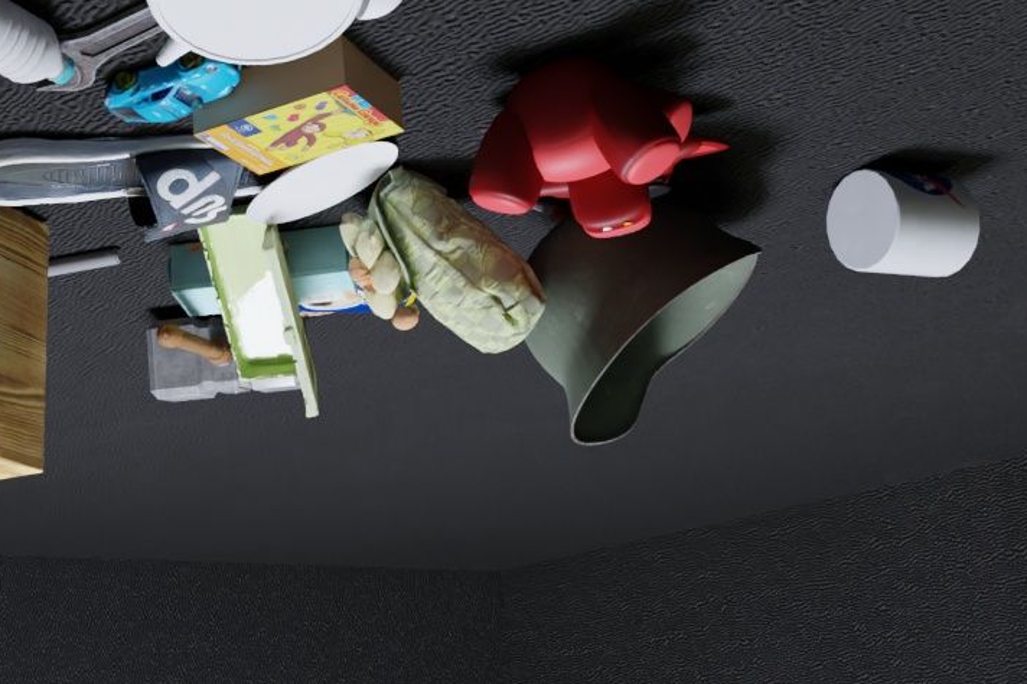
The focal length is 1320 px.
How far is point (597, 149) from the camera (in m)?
0.940
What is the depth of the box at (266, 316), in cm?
119.0
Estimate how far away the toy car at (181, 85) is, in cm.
94.1
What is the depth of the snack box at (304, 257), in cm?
126.5
